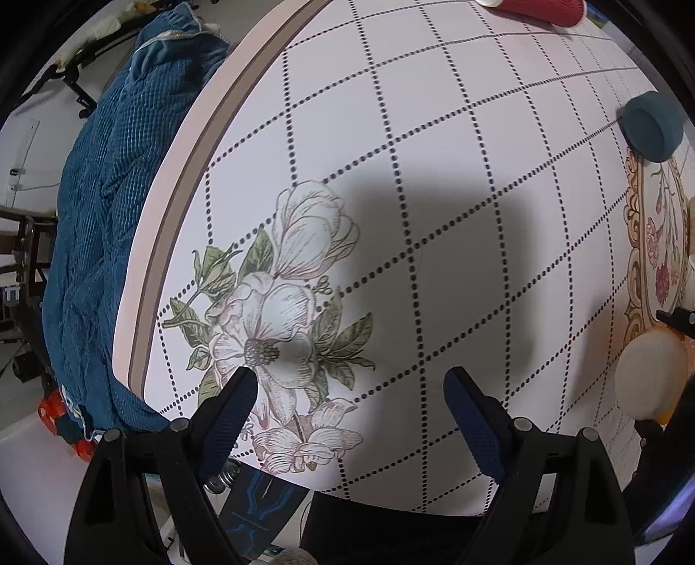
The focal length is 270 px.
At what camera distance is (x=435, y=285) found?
0.142 metres

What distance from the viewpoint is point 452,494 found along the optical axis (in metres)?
0.155

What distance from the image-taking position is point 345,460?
156 mm

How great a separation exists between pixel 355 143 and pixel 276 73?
86mm

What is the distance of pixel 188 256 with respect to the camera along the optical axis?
148 millimetres

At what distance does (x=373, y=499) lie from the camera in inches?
6.20

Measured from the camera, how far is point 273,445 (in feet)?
0.514

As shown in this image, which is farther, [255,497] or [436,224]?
[255,497]

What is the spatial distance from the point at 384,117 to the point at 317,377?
16.1cm

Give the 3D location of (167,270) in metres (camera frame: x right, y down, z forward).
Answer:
(-0.123, -0.017, 0.150)

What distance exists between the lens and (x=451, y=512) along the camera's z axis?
157mm

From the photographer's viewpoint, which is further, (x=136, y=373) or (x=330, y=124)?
(x=136, y=373)

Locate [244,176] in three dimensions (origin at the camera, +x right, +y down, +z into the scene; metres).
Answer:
(-0.063, -0.072, 0.141)

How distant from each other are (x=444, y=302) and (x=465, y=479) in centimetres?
14.2

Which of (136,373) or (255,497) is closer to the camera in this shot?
(136,373)

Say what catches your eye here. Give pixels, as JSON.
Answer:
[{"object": "floral placemat", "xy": [652, 243]}, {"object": "red ribbed cup", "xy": [542, 8]}, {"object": "blue quilted cloth", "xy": [108, 217]}, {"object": "teal cup", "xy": [649, 128]}]

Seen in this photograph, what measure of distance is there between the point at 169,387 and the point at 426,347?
0.605 feet

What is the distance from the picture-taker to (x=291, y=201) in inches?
5.57
